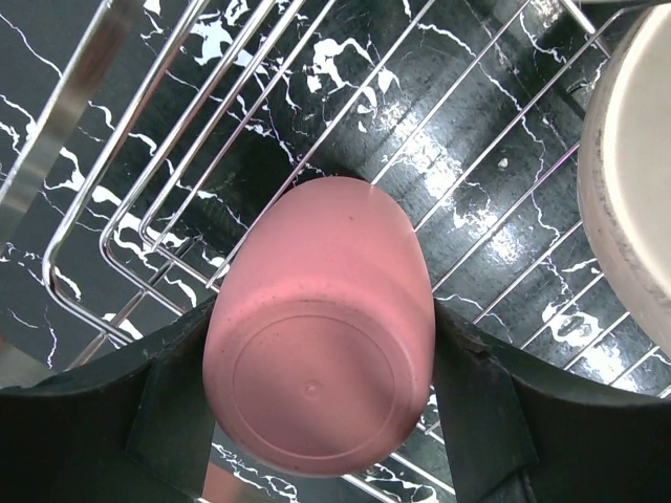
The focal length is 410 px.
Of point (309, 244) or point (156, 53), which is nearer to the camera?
point (309, 244)

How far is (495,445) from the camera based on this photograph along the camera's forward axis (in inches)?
3.42

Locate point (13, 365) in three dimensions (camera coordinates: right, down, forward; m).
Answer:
(-0.192, 0.065, 0.239)

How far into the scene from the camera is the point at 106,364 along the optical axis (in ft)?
0.28

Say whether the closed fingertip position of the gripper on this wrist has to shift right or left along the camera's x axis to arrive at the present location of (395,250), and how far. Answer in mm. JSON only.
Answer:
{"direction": "right", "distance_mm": 19}

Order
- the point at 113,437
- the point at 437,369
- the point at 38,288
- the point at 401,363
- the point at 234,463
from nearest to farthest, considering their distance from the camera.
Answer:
1. the point at 113,437
2. the point at 401,363
3. the point at 437,369
4. the point at 38,288
5. the point at 234,463

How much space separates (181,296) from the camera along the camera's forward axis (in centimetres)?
22.9

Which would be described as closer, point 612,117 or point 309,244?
point 309,244

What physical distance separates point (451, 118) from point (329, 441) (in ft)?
0.53

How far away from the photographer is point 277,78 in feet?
0.63

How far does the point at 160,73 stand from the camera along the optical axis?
19.0cm

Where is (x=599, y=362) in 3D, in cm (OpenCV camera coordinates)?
(16.4, 6.7, 25.3)

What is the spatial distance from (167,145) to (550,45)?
0.19m

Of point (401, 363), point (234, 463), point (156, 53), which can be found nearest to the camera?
point (401, 363)

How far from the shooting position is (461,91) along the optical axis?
0.648 feet

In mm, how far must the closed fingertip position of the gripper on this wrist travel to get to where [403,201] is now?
89

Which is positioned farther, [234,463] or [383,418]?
[234,463]

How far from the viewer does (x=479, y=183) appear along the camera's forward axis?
0.699ft

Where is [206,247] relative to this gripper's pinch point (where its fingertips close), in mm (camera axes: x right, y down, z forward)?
(-69, -23, 70)

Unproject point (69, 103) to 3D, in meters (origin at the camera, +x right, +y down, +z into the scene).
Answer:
(-0.128, -0.073, 0.193)

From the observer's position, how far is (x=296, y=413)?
0.10 meters

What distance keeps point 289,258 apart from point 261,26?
13.6 centimetres

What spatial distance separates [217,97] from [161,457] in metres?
0.16

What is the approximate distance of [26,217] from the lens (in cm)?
21.1

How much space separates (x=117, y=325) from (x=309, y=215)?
0.553 ft

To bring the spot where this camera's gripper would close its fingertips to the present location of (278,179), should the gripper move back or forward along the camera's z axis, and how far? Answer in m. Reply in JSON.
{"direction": "forward", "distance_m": 0.060}

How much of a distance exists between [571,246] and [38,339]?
1.014 ft
